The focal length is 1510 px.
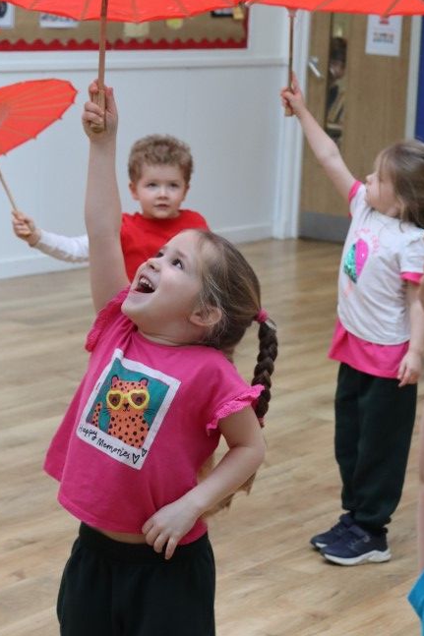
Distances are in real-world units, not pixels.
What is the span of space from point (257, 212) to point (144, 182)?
21.4 feet

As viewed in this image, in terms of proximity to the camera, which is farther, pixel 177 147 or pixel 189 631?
pixel 177 147

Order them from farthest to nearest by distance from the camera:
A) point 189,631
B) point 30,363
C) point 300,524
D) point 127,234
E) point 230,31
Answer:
point 230,31
point 30,363
point 300,524
point 127,234
point 189,631

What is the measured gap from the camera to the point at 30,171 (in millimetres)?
8317

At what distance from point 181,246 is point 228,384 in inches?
8.9

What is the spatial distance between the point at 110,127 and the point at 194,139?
715 centimetres

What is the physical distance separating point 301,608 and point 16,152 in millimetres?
4869

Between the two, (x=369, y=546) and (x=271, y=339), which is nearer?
(x=271, y=339)

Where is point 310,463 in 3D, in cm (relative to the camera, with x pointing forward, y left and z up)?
(506, -33, -49)

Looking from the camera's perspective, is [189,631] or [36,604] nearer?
[189,631]

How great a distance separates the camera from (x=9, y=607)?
366cm

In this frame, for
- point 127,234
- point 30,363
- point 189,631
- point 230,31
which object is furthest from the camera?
point 230,31

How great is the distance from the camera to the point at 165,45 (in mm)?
9164

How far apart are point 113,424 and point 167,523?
0.18 m

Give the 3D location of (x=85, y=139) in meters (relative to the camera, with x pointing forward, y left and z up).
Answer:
(8.48, 0.72, 1.01)

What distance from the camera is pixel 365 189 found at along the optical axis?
3990 millimetres

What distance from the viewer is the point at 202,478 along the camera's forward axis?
7.68 ft

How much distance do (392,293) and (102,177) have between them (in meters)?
1.71

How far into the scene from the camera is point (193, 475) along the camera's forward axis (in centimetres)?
227

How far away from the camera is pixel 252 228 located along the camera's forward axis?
10087mm

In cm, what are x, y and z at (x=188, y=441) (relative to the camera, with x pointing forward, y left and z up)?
(226, 4, -19)

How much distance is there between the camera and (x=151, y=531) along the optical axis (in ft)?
7.21

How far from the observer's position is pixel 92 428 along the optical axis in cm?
228
